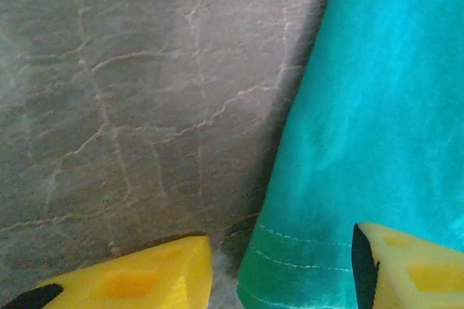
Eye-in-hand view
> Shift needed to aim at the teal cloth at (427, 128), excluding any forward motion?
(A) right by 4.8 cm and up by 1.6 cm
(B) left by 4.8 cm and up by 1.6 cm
A
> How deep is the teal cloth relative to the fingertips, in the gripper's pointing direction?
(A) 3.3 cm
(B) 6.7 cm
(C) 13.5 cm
A
